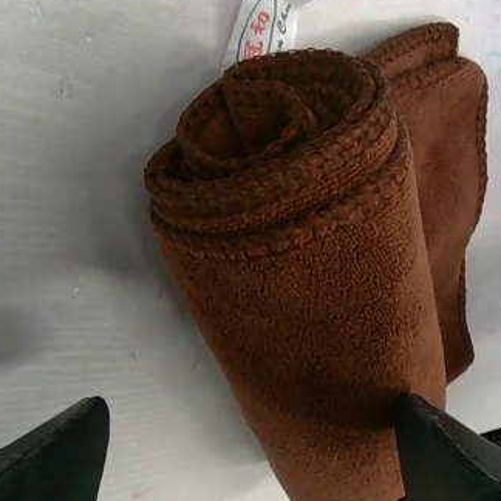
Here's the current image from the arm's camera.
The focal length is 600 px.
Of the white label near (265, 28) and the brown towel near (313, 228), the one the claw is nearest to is the brown towel.
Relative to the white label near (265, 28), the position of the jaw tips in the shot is lower.
